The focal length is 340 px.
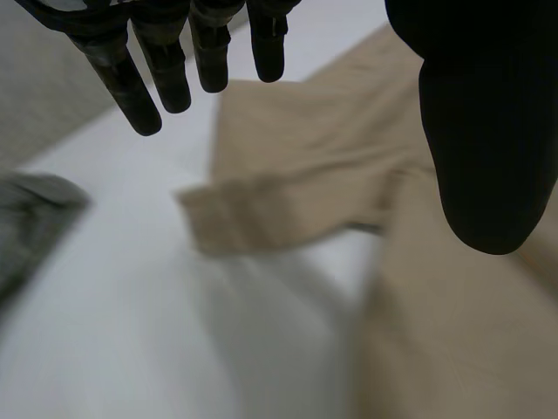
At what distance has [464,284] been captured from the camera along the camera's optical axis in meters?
0.212

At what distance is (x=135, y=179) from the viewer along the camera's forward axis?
1.391ft

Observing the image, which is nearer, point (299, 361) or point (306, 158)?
point (299, 361)

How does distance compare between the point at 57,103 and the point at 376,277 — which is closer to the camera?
the point at 376,277

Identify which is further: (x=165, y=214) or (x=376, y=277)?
(x=165, y=214)

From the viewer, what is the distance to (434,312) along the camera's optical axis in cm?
20.6

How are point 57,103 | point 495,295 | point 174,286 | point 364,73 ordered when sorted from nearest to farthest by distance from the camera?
point 495,295, point 174,286, point 364,73, point 57,103

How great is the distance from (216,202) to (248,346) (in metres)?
0.151

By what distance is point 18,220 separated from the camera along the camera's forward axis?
0.378 metres

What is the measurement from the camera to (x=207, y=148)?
0.411m

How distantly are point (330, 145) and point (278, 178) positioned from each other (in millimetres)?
61

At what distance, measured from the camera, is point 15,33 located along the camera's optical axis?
50.9 centimetres

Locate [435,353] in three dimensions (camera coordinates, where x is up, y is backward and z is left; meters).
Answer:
(-0.080, -0.191, -0.088)

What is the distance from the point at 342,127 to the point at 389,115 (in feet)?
0.155

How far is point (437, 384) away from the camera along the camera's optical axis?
18.2 cm

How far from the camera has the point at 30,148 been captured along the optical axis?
59.5cm

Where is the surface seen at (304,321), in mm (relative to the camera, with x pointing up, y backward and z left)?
(-73, -230, -17)

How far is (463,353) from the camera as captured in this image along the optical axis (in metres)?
0.188

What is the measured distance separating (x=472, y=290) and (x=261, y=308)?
0.137 m

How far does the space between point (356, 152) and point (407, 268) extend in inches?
5.10

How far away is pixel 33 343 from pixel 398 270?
1.032 ft

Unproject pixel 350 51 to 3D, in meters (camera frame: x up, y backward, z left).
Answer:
(0.215, -0.456, -0.094)

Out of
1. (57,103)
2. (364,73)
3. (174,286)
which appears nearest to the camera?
(174,286)
